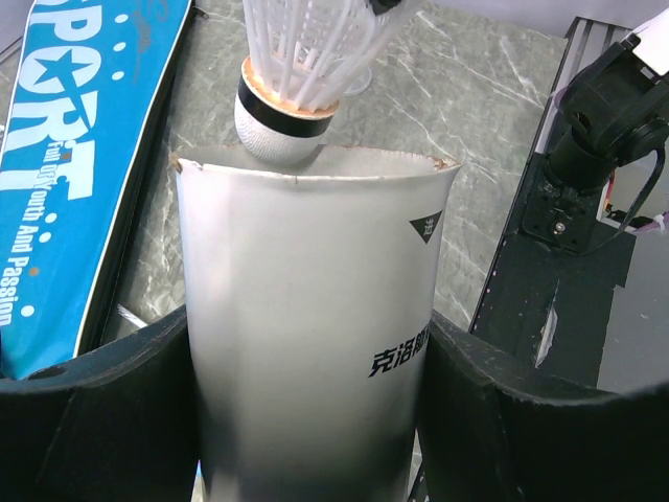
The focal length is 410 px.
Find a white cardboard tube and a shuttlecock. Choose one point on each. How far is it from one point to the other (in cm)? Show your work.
White cardboard tube: at (309, 258), depth ≈ 7.2 cm
Shuttlecock: at (309, 46), depth ≈ 8.6 cm
Difference across the image ≈ 4.5 cm
Depth difference = 8.6 - 7.2 = 1.4 cm
Total distance = √(difference across the image² + depth difference²) = √(4.5² + 1.4²) = 4.7 cm
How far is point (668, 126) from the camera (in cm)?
33.9
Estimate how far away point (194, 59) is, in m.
0.570
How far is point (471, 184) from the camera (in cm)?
46.6
